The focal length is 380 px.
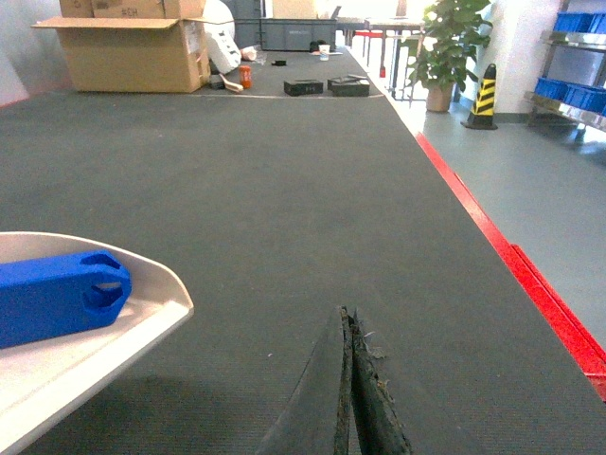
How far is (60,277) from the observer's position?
9.60 inches

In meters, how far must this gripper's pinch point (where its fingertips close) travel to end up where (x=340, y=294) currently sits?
0.341

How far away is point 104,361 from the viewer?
22.9 cm

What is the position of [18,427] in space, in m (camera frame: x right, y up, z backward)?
(-0.146, -0.096, -0.189)

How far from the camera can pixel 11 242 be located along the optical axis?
29.3 centimetres

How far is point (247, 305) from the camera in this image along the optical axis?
41.8 cm

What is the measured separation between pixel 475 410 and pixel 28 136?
1.145m

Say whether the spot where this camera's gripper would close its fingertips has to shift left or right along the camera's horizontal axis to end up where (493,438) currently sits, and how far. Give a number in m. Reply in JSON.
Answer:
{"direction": "right", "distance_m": 0.136}

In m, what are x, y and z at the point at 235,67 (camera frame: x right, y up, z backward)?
(-0.372, 0.840, -1.884)

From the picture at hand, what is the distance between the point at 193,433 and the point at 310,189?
481 mm

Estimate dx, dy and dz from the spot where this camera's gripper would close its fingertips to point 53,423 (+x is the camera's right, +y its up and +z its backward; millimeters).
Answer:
(-142, -74, -94)

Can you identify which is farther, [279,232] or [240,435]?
[279,232]

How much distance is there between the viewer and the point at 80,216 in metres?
0.596

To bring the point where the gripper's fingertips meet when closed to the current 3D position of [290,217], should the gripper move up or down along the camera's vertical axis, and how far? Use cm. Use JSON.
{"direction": "up", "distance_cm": 5.2}

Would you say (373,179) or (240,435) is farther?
(373,179)

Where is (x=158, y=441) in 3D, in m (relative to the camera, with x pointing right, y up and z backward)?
(-0.116, -0.157, -0.288)

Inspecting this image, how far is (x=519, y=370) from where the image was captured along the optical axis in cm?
35.2

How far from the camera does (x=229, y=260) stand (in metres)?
0.494

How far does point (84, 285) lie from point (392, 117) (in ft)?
3.464

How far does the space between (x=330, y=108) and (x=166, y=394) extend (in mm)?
1081

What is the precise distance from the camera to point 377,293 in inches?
17.43

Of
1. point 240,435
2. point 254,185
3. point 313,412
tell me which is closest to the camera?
point 313,412

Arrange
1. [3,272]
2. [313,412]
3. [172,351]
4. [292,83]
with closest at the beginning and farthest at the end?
[313,412] → [3,272] → [172,351] → [292,83]

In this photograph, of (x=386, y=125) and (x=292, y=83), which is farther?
(x=292, y=83)

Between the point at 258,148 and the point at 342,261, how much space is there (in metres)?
0.492

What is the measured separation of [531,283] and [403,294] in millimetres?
167

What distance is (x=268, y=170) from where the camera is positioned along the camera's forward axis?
78.3 cm
